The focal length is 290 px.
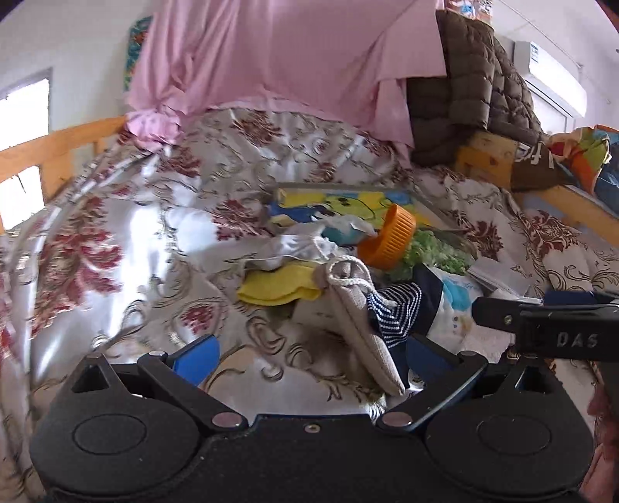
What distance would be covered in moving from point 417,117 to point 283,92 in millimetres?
523

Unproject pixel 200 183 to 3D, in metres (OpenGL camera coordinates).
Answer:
(-0.260, 0.191, -0.611)

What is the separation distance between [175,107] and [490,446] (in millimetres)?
1155

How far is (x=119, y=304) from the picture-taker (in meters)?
0.25

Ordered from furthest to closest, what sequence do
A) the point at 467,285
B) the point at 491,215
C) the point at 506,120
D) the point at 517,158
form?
1. the point at 506,120
2. the point at 517,158
3. the point at 491,215
4. the point at 467,285

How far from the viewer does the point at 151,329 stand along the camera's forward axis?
23.5 centimetres

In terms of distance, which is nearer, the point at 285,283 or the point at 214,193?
the point at 285,283

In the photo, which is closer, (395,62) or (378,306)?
(378,306)

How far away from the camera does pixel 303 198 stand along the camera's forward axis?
65.9 centimetres

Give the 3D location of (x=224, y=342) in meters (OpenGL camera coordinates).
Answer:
(-0.080, -0.067, -0.244)

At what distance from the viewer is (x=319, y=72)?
3.269 ft

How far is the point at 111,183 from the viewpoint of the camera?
411 millimetres

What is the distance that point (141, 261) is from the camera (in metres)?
0.30

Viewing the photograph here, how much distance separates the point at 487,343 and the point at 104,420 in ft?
1.11

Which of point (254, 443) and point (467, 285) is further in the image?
point (467, 285)

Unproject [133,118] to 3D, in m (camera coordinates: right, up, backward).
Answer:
(-0.564, 0.463, -0.689)

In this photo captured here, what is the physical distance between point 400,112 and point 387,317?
0.84 metres

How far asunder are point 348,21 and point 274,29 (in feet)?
1.07

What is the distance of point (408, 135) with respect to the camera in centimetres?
87.6

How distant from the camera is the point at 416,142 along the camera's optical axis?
2.912 ft

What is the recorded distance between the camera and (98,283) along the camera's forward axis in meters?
0.24

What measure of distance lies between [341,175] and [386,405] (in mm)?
631

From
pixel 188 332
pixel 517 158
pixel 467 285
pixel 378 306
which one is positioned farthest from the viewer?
pixel 517 158
